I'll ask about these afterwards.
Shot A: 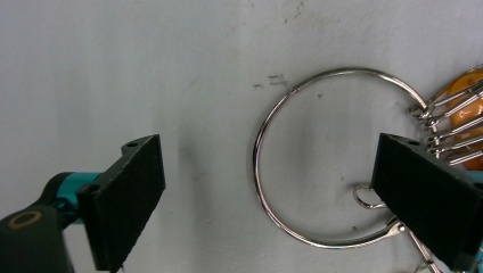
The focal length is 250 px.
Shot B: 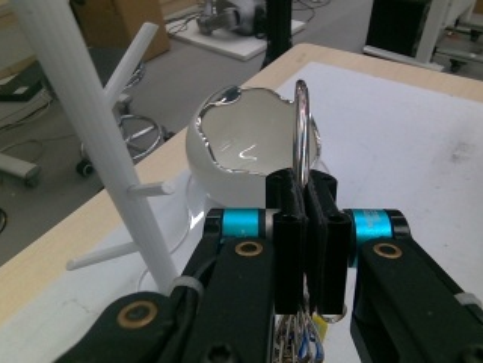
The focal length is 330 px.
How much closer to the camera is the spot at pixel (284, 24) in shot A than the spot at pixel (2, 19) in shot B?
133.3 cm

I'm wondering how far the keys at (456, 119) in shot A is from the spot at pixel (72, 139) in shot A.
Around 18.0 cm

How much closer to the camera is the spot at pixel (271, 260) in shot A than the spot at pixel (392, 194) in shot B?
23.7 cm

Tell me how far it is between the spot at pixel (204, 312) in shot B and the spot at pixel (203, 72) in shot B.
Around 210.2 cm

